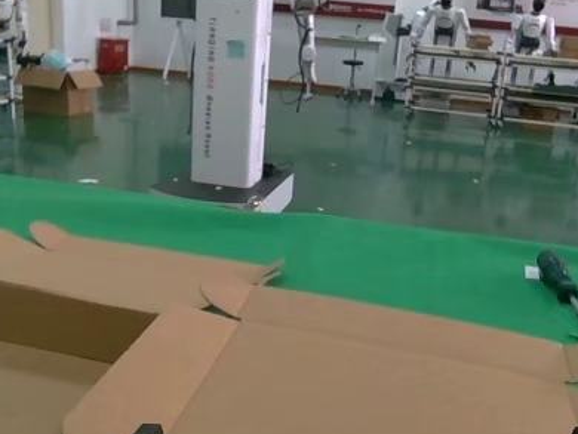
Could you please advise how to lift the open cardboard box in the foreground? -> Support its sides, not the flaps
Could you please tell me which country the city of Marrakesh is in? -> Morocco
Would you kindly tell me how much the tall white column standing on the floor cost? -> I'm sorry, but I can't tell its price from a photo.
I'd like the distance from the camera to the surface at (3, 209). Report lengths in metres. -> 0.79
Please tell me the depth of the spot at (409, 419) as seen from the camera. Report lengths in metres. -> 0.39
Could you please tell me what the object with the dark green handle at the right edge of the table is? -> A screwdriver
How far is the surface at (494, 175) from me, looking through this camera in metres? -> 4.16
